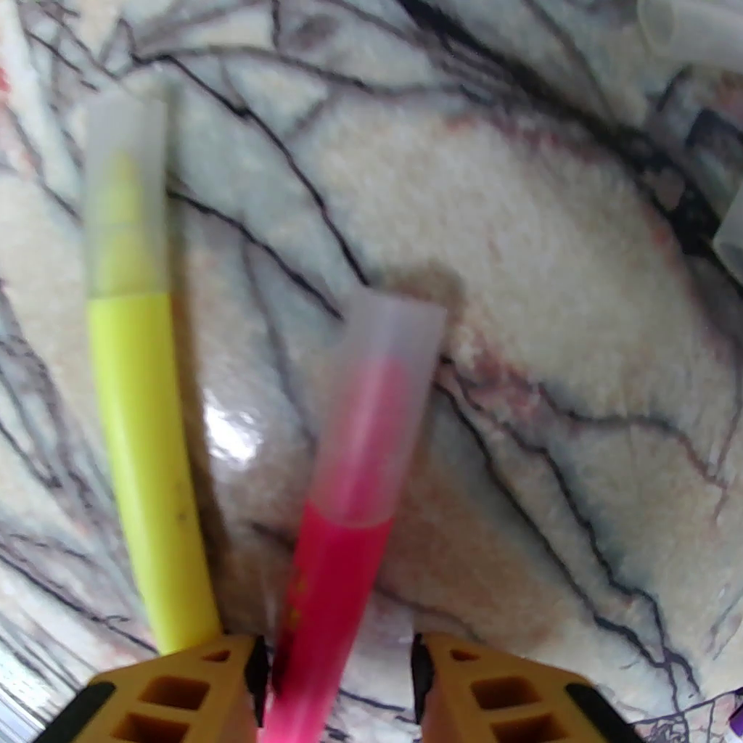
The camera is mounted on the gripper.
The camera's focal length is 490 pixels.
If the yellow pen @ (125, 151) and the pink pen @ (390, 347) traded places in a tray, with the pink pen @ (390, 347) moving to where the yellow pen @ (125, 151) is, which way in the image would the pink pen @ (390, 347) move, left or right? left
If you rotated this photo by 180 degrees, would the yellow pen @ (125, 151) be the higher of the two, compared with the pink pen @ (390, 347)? no
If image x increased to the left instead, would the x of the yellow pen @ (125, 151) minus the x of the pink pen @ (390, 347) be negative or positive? positive
